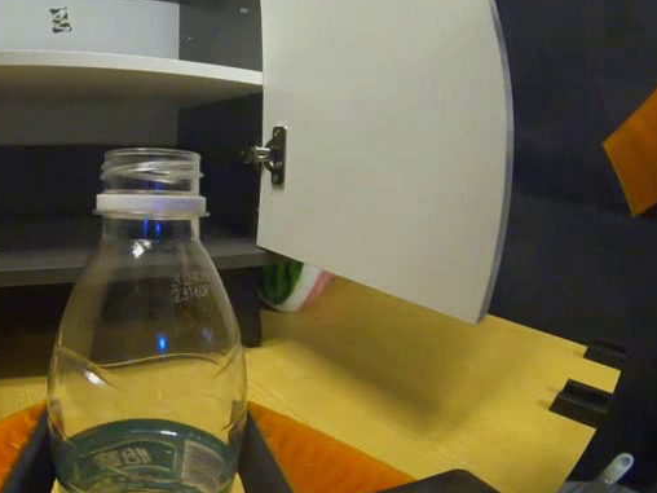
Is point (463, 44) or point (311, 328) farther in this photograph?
point (311, 328)

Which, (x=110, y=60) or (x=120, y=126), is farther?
(x=120, y=126)

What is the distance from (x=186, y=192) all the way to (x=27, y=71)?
29.0cm

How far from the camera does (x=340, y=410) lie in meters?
0.364

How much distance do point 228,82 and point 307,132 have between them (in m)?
0.106

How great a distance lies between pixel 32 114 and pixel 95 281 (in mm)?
514

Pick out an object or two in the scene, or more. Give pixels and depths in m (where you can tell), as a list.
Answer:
- clear plastic bottle [148,368]
- grey cabinet [26,74]: 0.257 m

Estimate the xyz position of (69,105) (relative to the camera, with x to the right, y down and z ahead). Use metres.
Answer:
(-0.343, -0.230, 0.459)

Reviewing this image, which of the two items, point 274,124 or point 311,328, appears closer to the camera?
point 274,124

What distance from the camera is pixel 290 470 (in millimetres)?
104

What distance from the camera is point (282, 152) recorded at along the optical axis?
376 millimetres

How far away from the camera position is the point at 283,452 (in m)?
0.115

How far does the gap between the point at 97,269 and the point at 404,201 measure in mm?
234

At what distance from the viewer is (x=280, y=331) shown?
19.58 inches

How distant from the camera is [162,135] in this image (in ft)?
1.875

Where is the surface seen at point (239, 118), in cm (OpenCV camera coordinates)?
(-9.2, -16.3, 43.8)

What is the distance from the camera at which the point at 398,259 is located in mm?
303

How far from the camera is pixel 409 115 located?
280 mm
